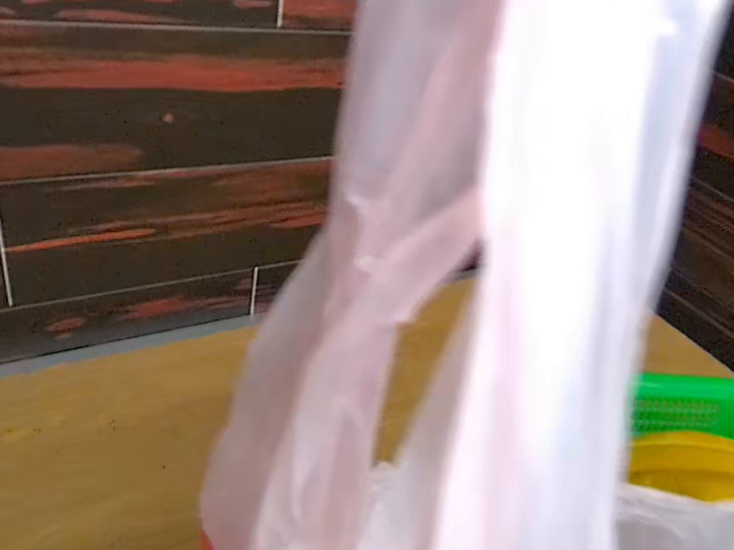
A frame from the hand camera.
What's the depth of the surface at (6, 529) in this frame?
Answer: About 0.461 metres
What's the depth of the surface at (244, 112) in this frame?
Answer: About 0.613 metres
What's the depth of the surface at (620, 398) in this frame?
Answer: About 0.113 metres
What's the depth of the surface at (554, 78) in this frame?
Answer: About 0.093 metres
